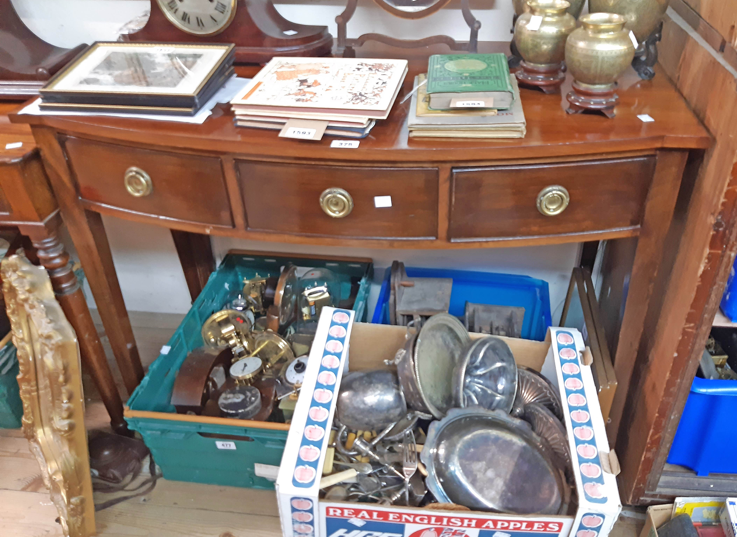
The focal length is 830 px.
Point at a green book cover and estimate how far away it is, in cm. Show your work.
Location: (468, 73)
Opposite edges: (427, 74), (508, 73)
Size in the image = sqrt((508 - 427)**2 + (74 - 73)**2) = 81 px
Physical size ~ 13.3 cm
Distance = focal length * physical size / size in the image = 830 * 13.3 / 81 = 136.3 cm
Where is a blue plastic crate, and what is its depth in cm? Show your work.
Location: (485, 294)
Opposite edges: (382, 284), (550, 303)
Size in the image = sqrt((550 - 382)**2 + (303 - 284)**2) = 169 px
Physical size ~ 38.9 cm
Distance = focal length * physical size / size in the image = 830 * 38.9 / 169 = 191.0 cm
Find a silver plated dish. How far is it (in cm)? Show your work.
Location: (491, 464)
Opposite edges: (427, 439), (564, 493)
Size in the image = sqrt((564 - 427)**2 + (493 - 439)**2) = 147 px
Physical size ~ 23.6 cm
Distance = focal length * physical size / size in the image = 830 * 23.6 / 147 = 133.3 cm
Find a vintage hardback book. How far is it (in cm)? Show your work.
Location: (323, 88)
Opposite edges: (231, 101), (403, 79)
Size in the image = sqrt((403 - 231)**2 + (101 - 79)**2) = 173 px
Physical size ~ 28.3 cm
Distance = focal length * physical size / size in the image = 830 * 28.3 / 173 = 135.8 cm
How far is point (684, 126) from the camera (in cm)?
124.4
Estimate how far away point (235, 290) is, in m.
2.00
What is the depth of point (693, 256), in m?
1.29
